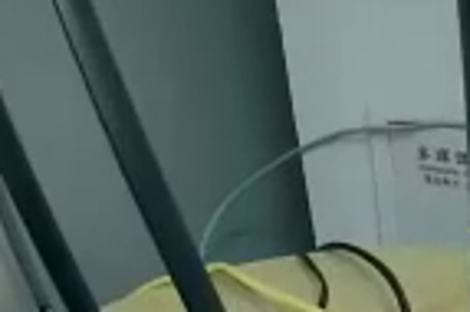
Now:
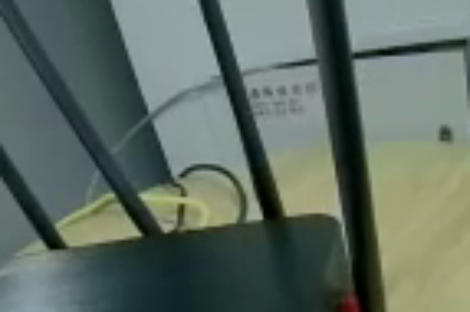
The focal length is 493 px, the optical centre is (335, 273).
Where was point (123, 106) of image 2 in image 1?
[273, 126]
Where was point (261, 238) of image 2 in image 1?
out of view
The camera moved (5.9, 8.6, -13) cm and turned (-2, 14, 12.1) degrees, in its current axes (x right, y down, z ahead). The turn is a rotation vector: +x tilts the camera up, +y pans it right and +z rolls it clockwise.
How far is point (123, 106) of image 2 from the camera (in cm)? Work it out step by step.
Same point in image 1: (273, 126)
Lens distortion: too large to triangulate
Depth ≈ 77.3 cm
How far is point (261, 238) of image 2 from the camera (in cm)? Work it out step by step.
Same point in image 1: out of view, so can't triangulate
Depth ≈ 24.6 cm
